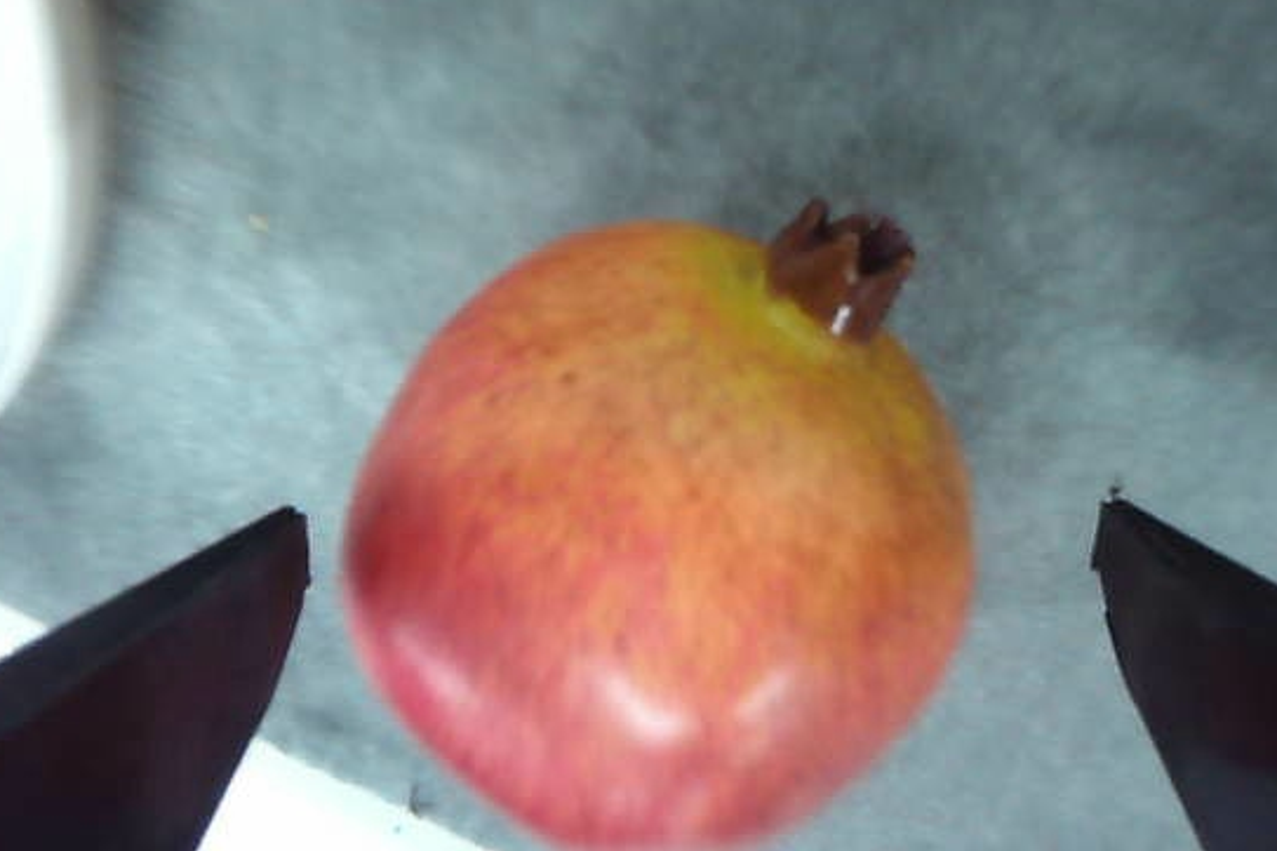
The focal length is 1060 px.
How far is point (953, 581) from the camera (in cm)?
12.2
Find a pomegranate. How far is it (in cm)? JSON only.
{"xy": [664, 525], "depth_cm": 10.6}
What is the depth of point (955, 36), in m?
0.148
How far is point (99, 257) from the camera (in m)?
0.217
